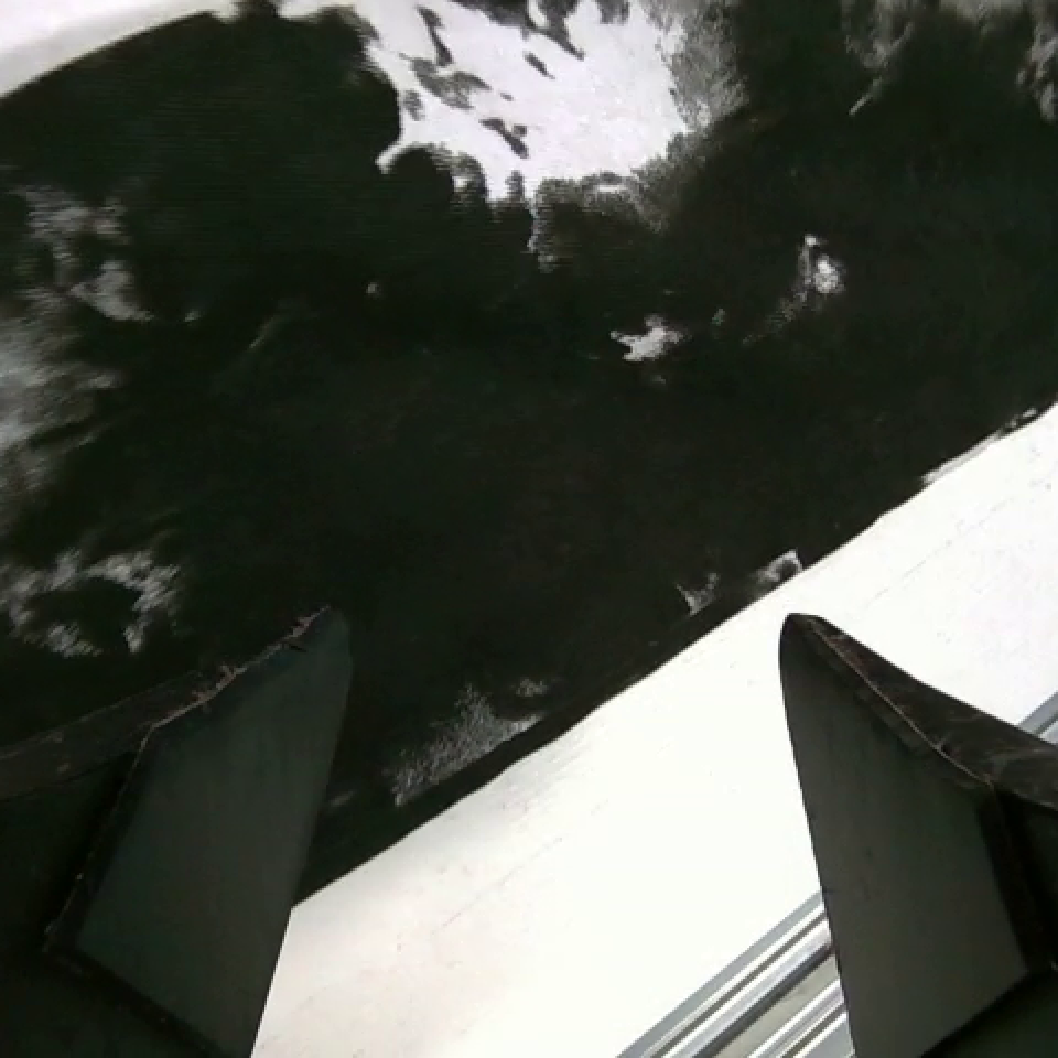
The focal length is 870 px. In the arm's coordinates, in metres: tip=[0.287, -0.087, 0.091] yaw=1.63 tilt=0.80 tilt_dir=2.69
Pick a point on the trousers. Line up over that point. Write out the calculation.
Trousers: at (455, 441)
Where the gripper would land: (448, 554)
Offset right in the picture ≈ 0.002 m
Offset up in the picture ≈ 0.027 m
Picture right, in the arm's axes = (cos(yaw), sin(yaw)) = (cos(1.63), sin(1.63)) = (-0.059, 0.998)
Picture up, in the arm's axes = (-sin(yaw), cos(yaw)) = (-0.998, -0.059)
Move = offset right · picture right + offset up · picture up = 0.002 · (-0.059, 0.998) + 0.027 · (-0.998, -0.059) = (-0.027, 0.000) m
Target = tip + move = (0.287, -0.087) + (-0.027, 0.000) = (0.260, -0.087) m
Length of the move = √((-0.027)² + 0.000²) = 0.027 m
Lined up before the move (within 0.02 m)? 0.027 ≥ 0.02, so no
